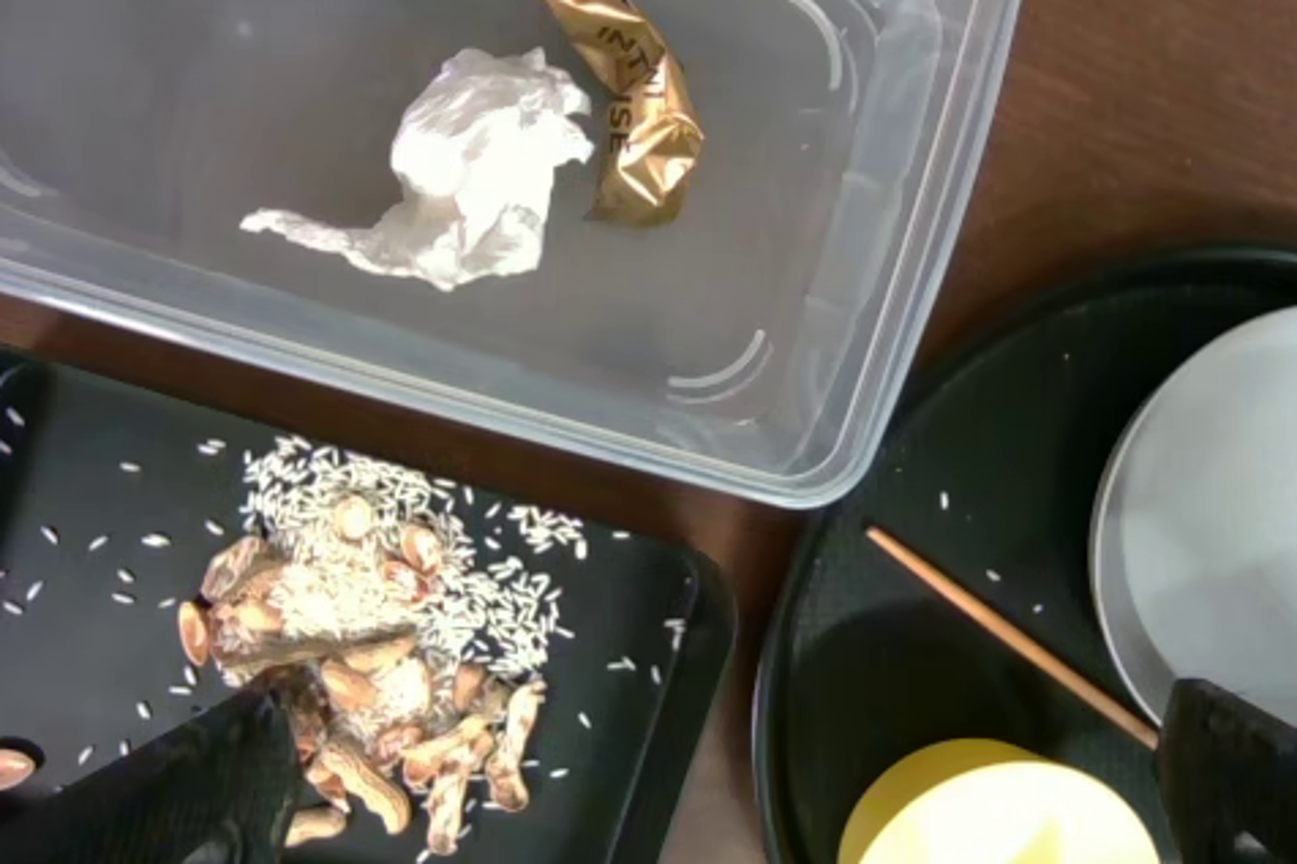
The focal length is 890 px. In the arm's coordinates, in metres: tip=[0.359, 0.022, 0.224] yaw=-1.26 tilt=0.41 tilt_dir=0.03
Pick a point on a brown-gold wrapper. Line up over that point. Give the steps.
Brown-gold wrapper: pixel (644, 167)
Where the gripper would land: (655, 470)
Gap right in the image ≈ -0.005 m
Gap up in the image ≈ 0.105 m
Image right, in the arm's axes = (cos(yaw), sin(yaw)) = (cos(-1.26), sin(-1.26)) = (0.306, -0.952)
Image up, in the arm's axes = (-sin(yaw), cos(yaw)) = (0.952, 0.306)
Move = gap right × image right + gap up × image up = -0.005 × (0.306, -0.952) + 0.105 × (0.952, 0.306) = (0.098, 0.037) m
New position = tip + move = (0.359, 0.022) + (0.098, 0.037) = (0.457, 0.059) m
Distance to move = √(0.098² + 0.037²) = 0.105 m
Lined up already (within 0.02 m)? 0.105 ≥ 0.02, so no
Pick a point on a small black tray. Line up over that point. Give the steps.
Small black tray: pixel (44, 674)
Where the gripper would land: (655, 470)
Gap right in the image ≈ -0.213 m
Gap up in the image ≈ -0.069 m
Image right, in the arm's axes = (cos(yaw), sin(yaw)) = (cos(-1.26), sin(-1.26)) = (0.306, -0.952)
Image up, in the arm's axes = (-sin(yaw), cos(yaw)) = (0.952, 0.306)
Move = gap right × image right + gap up × image up = -0.213 × (0.306, -0.952) + (-0.069) × (0.952, 0.306) = (-0.131, 0.182) m
New position = tip + move = (0.359, 0.022) + (-0.131, 0.182) = (0.228, 0.204) m
Distance to move = √((-0.131)² + 0.182²) = 0.224 m
Lined up already (within 0.02 m)? 0.224 ≥ 0.02, so no
